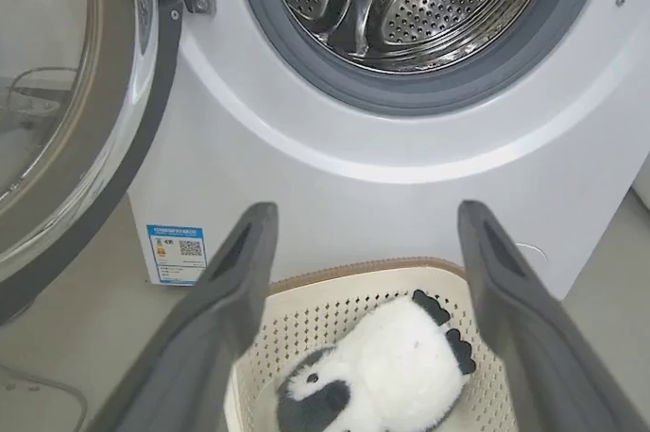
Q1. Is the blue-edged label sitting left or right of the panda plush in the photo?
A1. Left.

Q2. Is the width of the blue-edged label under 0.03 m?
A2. No.

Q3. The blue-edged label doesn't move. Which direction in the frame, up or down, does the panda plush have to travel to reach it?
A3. Up.

